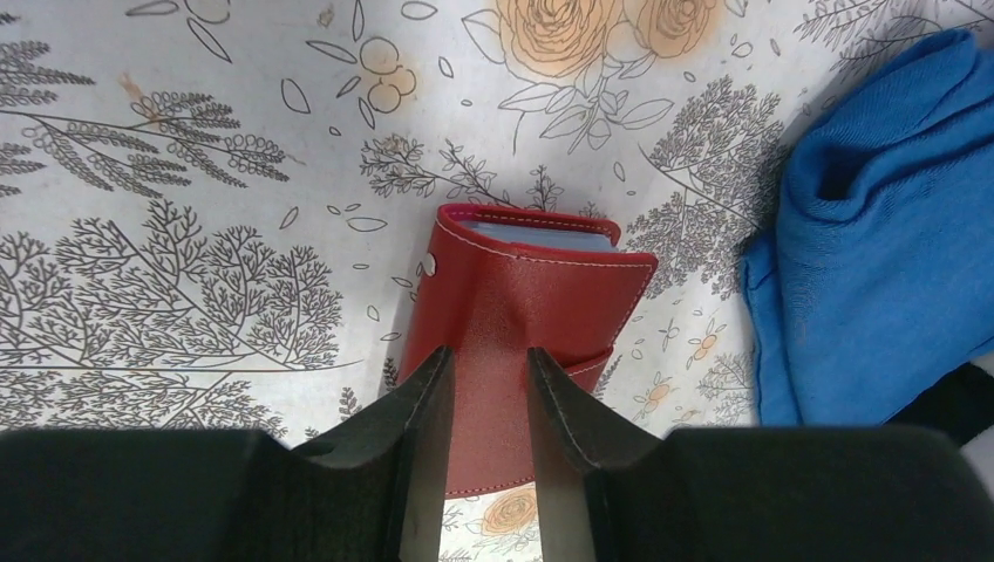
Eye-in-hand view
L/R of the floral cloth located at (243, 141) w.r.t. gripper: left
L/R of the blue cloth located at (867, 272) w.r.t. gripper: right
TCP lateral offset to the red cover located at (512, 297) (mm; use signs: + is left): -6
